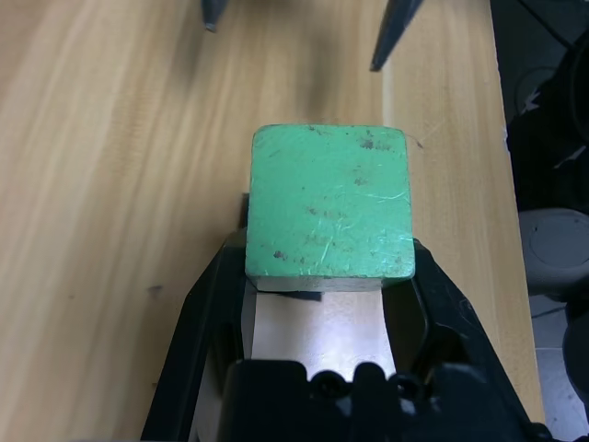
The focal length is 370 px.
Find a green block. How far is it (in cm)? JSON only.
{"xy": [329, 220], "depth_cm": 9.0}
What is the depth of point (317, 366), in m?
0.177
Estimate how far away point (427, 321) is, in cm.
8.1
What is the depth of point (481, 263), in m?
0.212
